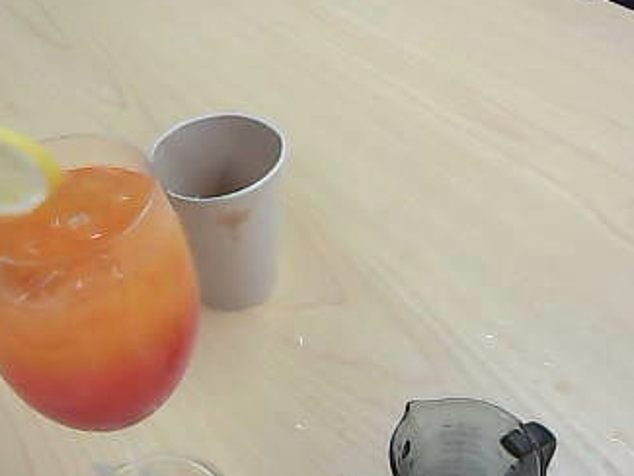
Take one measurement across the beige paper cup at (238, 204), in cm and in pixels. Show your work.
Physical size ≈ 10.4 cm
Edges: (205, 116), (270, 287)
Size in the image = √((270 - 205)² + (287 - 116)²) = 183 px
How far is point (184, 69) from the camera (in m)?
0.724
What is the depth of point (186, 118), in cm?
66.9
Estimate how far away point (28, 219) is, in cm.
29.9
